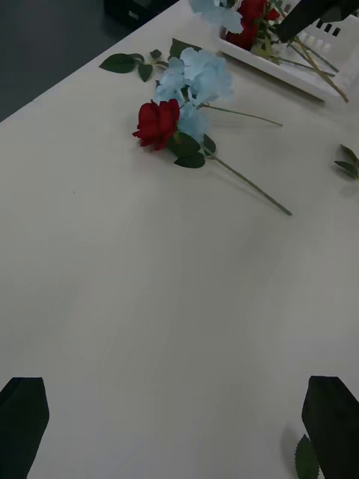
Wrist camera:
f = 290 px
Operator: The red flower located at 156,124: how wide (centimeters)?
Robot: ~6.3 centimeters.
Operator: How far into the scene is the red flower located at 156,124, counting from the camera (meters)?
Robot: ~0.467 meters.
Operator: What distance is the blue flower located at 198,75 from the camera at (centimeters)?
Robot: ~49.5 centimeters.
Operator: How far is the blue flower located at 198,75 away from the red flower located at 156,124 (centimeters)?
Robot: ~12.2 centimeters.
